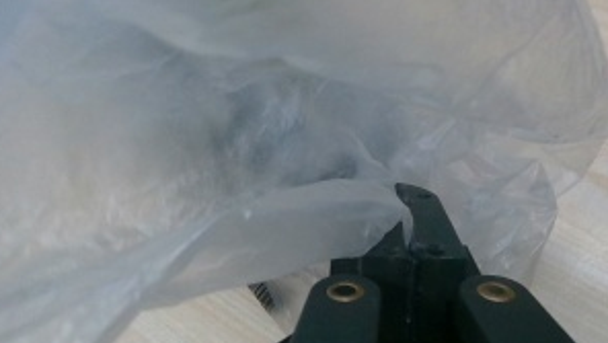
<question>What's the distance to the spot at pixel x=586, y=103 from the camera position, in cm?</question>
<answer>It's about 18 cm away.</answer>
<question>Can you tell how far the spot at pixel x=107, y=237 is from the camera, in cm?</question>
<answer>Close to 19 cm.</answer>
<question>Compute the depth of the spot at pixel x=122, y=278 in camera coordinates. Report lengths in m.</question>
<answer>Roughly 0.19 m from the viewpoint.</answer>
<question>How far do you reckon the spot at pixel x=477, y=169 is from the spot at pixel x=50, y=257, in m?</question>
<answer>About 0.18 m.</answer>
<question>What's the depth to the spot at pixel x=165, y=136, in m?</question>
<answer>Around 0.19 m.</answer>
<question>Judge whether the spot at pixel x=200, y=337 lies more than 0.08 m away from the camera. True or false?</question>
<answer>True.</answer>
